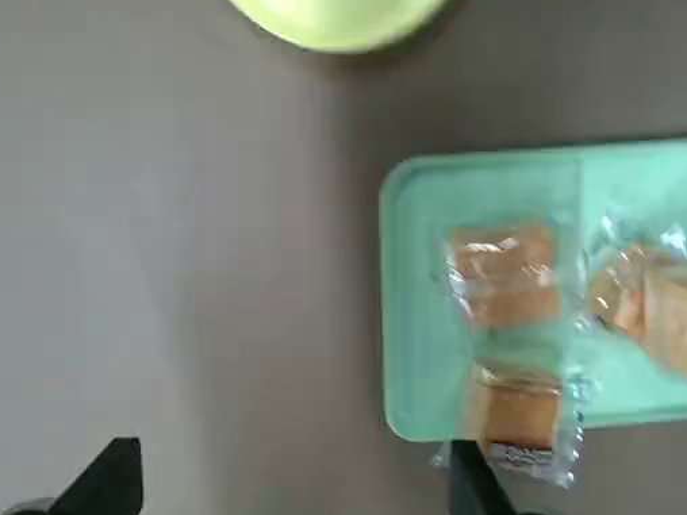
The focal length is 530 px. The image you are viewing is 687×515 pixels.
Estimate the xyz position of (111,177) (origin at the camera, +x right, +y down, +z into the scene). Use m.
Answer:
(-0.177, -0.061, 0.396)

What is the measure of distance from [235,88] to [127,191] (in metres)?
0.115

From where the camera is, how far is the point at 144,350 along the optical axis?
0.448 m

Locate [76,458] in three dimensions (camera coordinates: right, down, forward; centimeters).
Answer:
(-25.4, 19.2, 48.1)

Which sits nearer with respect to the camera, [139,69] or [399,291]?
[139,69]

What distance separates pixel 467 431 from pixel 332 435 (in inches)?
4.94

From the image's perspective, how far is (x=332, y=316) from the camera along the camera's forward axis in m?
0.450

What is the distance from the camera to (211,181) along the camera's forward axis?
40.3 centimetres

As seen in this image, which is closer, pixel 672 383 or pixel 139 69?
pixel 139 69

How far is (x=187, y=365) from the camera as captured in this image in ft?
1.497

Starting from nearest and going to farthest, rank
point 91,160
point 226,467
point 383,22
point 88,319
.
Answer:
point 383,22 → point 91,160 → point 88,319 → point 226,467

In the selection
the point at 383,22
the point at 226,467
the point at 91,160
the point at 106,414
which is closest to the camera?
the point at 383,22

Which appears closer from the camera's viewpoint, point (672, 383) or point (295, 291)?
point (295, 291)

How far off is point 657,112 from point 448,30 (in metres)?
0.176

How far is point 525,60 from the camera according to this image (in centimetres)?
39.0

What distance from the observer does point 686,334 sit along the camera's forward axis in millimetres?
396

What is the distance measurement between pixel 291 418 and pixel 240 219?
19.5cm

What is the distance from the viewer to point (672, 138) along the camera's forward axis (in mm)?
419

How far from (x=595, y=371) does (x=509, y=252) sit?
0.183m

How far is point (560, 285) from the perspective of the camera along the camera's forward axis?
1.497ft

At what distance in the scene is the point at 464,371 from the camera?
0.477 metres

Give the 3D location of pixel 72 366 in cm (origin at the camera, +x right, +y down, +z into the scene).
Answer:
(-23.9, 9.6, 44.8)

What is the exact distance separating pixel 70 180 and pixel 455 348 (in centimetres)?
34.6
